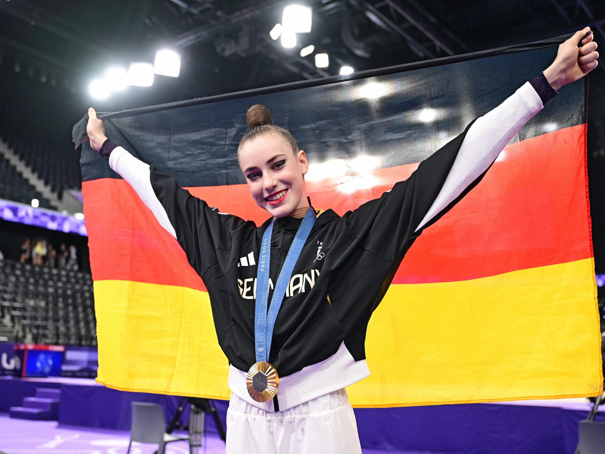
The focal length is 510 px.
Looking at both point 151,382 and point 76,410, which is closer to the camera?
point 151,382

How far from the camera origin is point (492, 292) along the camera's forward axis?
186 centimetres

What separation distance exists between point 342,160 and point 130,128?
98 cm

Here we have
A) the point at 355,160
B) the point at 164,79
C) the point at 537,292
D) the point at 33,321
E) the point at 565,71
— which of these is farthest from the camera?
the point at 33,321

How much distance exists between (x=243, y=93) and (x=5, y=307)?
13051mm

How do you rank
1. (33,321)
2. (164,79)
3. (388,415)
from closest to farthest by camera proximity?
(388,415), (164,79), (33,321)

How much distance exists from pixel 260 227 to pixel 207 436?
226 inches

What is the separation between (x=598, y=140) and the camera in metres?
10.5

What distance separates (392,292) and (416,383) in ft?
1.15

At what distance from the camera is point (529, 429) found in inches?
191

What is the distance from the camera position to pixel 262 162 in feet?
4.75

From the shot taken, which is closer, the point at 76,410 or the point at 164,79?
the point at 76,410

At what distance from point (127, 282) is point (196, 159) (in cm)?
61

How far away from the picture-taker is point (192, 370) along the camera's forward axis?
2110mm

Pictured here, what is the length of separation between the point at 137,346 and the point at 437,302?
1231 mm

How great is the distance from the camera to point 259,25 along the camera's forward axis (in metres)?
8.33

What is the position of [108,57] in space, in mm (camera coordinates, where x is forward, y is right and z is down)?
(8150, -3075, -2682)

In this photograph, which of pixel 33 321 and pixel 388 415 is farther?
pixel 33 321

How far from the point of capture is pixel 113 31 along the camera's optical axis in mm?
8064

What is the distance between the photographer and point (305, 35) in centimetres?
849

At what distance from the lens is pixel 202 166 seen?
7.42ft

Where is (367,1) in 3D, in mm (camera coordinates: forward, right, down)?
(7890, 990, -3461)

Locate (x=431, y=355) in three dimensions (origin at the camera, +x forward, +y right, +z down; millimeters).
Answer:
(1901, 478, 474)
